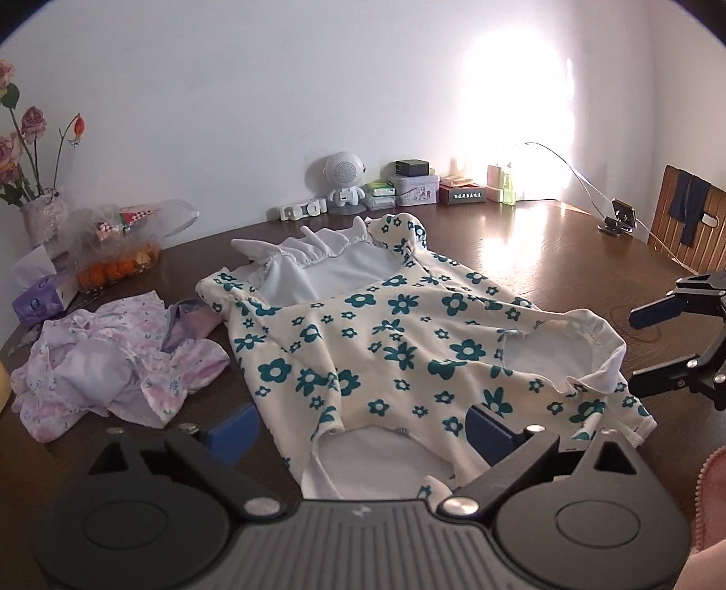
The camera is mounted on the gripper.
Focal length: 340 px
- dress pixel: (386, 350)
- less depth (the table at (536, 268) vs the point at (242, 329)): point at (242, 329)
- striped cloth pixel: not in the image
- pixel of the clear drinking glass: not in view
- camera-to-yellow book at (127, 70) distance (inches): not in the image
